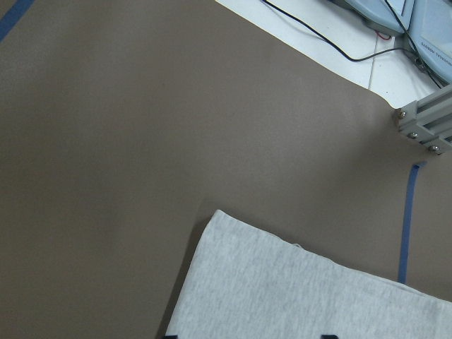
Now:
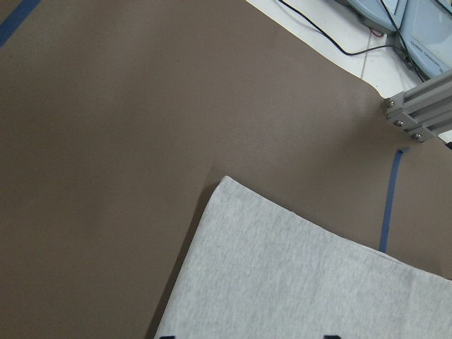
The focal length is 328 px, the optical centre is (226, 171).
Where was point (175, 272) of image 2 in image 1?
[163, 324]
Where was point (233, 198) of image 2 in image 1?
[227, 235]
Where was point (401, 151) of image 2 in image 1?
[417, 166]
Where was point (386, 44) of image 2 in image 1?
[395, 47]
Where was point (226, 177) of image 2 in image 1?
[218, 211]
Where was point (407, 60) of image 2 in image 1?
[419, 62]
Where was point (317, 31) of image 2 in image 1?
[319, 38]
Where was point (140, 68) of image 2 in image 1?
[120, 96]
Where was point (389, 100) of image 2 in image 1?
[400, 111]
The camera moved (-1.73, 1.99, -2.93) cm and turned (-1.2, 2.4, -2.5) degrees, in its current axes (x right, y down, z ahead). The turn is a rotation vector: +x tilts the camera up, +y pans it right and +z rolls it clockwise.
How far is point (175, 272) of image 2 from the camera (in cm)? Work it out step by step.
Same point in image 1: (163, 324)
Lens distortion: small
Without the rotation = (163, 324) rotated by (1.2, -2.4, 2.5) degrees = (143, 314)
Disparity in y = 314 - 272 = 42 px
Pixels from centre = 314 - 171 = 143 px
Depth = (focal length * move down - pixels from centre * move ahead) / disparity = (328 * 1.99 - 143 * (-2.93)) / 42 = (652.72 - (-418.99)) / 42 = 1071.71 / 42 = 25.5 cm
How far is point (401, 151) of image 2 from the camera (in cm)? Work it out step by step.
Same point in image 1: (417, 166)
Lens distortion: small
Without the rotation = (417, 166) rotated by (1.2, -2.4, 2.5) degrees = (399, 167)
Disparity in y = 167 - 151 = 16 px
Pixels from centre = 167 - 171 = -4 px
Depth = (focal length * move down - pixels from centre * move ahead) / disparity = (328 * 1.99 - (-4) * (-2.93)) / 16 = (652.72 - 11.72) / 16 = 641 / 16 = 40.1 cm
